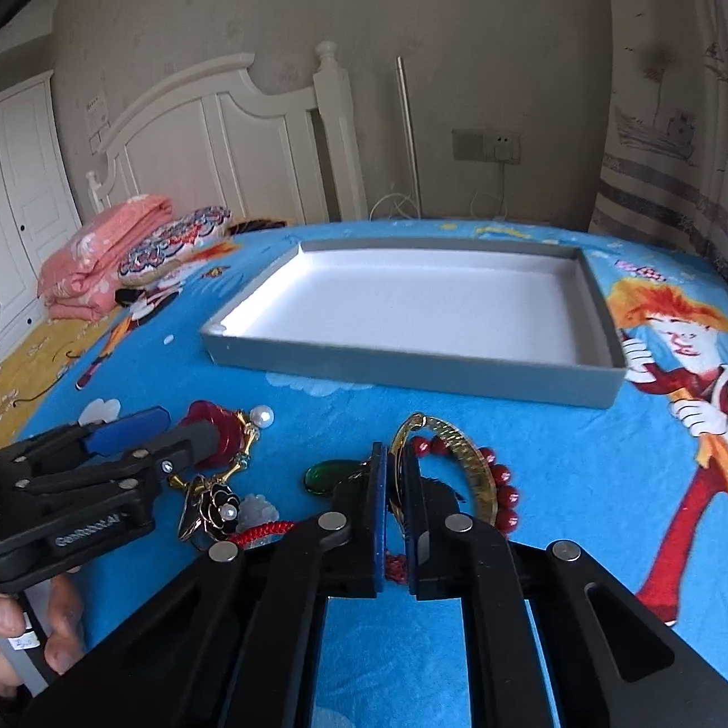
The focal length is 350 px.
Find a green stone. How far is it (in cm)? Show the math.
Position in the image: (327, 476)
Opposite edges: (306, 491), (353, 459)
Size in the image = sqrt((353 - 306)^2 + (491 - 459)^2) = 57 px
True size: about 3.0 cm
Depth = focal length * true size / size in the image = 350 * 3.0 / 57 = 18.4 cm
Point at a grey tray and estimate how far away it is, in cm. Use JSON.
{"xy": [416, 364], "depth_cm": 19.6}
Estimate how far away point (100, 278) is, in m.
0.841
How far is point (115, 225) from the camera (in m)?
0.862
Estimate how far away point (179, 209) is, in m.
1.091
